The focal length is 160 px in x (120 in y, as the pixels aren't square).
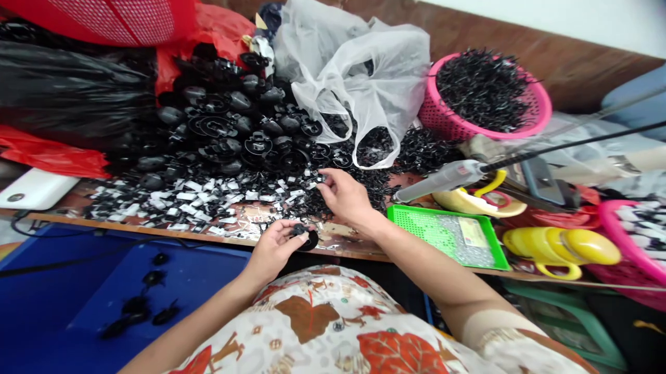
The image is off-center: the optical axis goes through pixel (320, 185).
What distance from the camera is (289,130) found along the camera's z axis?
35.6 cm

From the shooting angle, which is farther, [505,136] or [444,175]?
[505,136]

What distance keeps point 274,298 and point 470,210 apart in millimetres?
441

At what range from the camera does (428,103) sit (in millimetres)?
451

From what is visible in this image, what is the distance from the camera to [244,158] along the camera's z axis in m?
0.337

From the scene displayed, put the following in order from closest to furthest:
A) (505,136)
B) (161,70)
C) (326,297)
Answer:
(326,297) < (161,70) < (505,136)

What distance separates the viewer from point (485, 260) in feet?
1.214

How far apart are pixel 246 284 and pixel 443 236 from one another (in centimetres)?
43.0

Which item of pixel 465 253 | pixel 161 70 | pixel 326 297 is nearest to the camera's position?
pixel 326 297

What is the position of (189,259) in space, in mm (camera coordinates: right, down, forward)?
(-554, 416, 692)

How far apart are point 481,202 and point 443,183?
194mm

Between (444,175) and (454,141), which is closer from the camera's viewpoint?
(444,175)

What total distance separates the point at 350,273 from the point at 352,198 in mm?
252

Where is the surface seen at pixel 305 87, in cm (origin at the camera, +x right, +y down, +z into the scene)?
(-3.3, -28.1, 35.2)

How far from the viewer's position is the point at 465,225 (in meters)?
0.403

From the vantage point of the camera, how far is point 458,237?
391mm

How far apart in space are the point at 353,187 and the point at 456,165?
0.145 meters

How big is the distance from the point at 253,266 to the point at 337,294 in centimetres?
13.6

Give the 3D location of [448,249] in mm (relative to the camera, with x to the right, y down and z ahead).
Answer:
(293, 193, 376)

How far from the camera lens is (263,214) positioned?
0.368m

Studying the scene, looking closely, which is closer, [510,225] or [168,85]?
[168,85]

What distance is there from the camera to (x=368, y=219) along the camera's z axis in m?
0.257

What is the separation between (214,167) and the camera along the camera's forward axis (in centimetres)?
33.6
